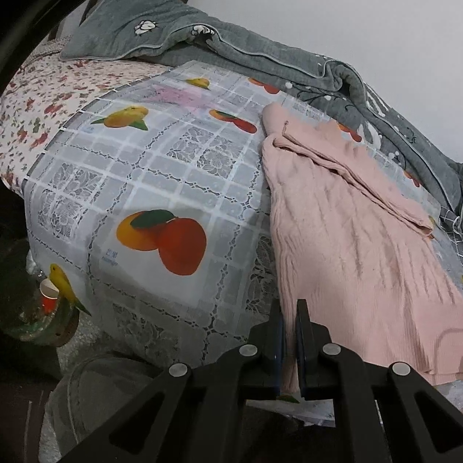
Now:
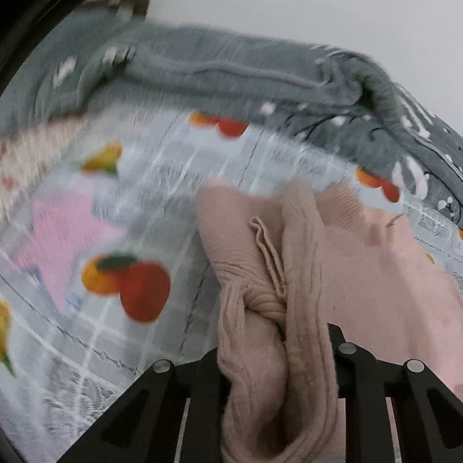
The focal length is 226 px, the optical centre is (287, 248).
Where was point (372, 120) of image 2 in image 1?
[347, 100]
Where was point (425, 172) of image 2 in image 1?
[379, 133]
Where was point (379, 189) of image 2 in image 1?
[349, 133]
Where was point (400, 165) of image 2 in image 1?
[363, 126]
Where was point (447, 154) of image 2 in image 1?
[395, 126]
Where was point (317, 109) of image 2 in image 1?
[316, 90]
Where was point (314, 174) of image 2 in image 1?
[313, 118]
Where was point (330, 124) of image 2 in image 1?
[323, 98]
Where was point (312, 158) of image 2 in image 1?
[313, 111]
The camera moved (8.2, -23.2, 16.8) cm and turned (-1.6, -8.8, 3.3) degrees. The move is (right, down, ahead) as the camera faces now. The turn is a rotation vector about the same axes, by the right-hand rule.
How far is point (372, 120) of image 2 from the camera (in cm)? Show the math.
Same point in image 1: (347, 100)
Lens distortion: too large to triangulate
Estimated depth: about 31.7 cm
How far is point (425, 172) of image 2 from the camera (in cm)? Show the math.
Same point in image 1: (379, 133)
Lens distortion: too large to triangulate
Estimated depth: about 33.9 cm
